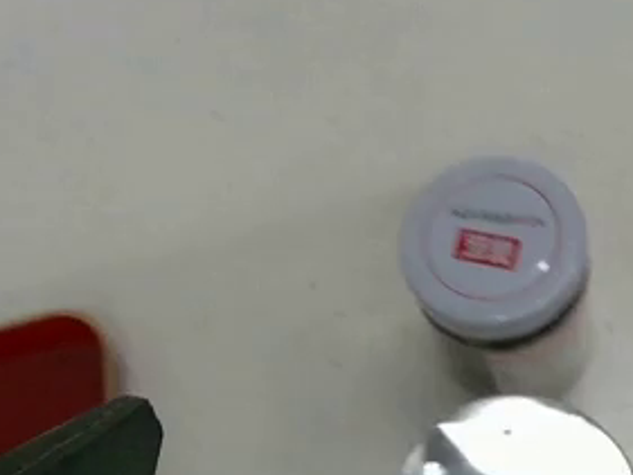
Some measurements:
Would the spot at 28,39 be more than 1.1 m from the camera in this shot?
nope
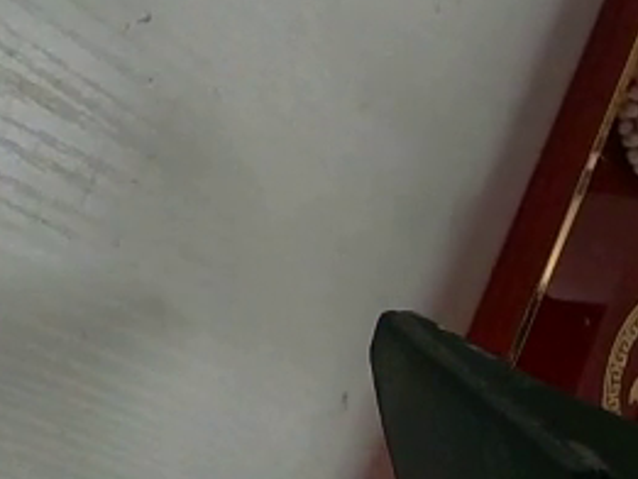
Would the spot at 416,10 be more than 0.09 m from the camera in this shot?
yep
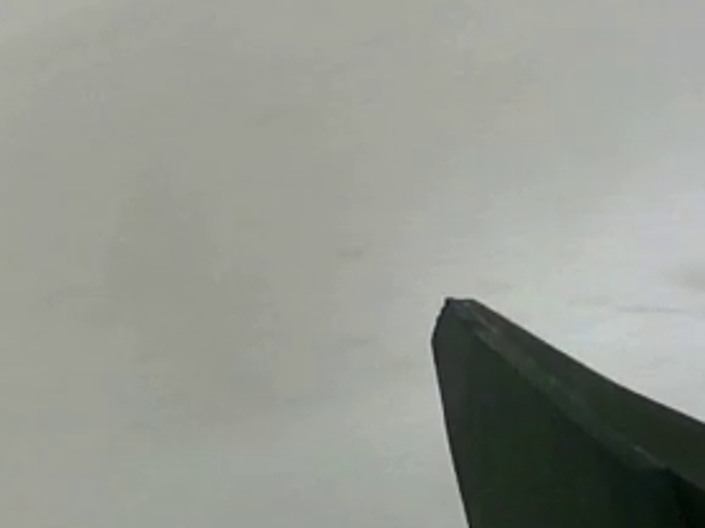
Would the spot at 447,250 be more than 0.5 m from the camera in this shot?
nope
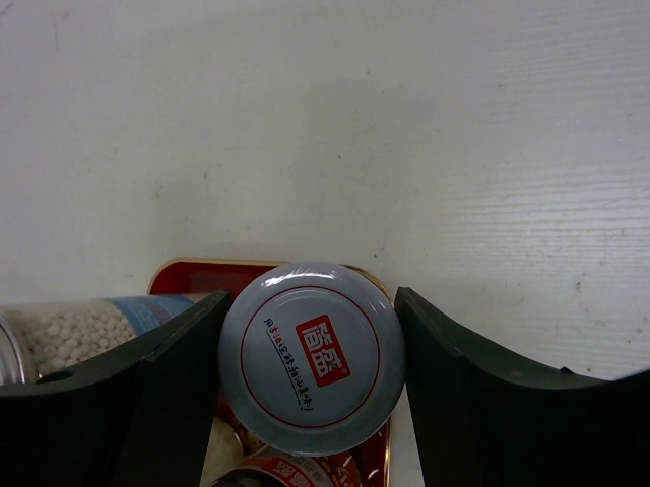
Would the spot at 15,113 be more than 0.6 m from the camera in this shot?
nope
